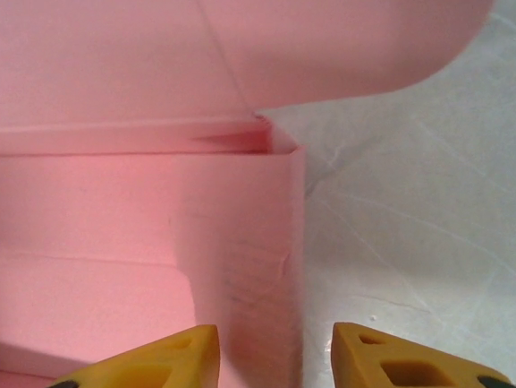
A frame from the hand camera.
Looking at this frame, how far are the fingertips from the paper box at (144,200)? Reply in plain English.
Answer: Right now, the paper box is 2.8 in from the gripper tips.
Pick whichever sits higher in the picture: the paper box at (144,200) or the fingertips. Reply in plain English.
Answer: In the picture, the paper box at (144,200) appears higher than the fingertips.
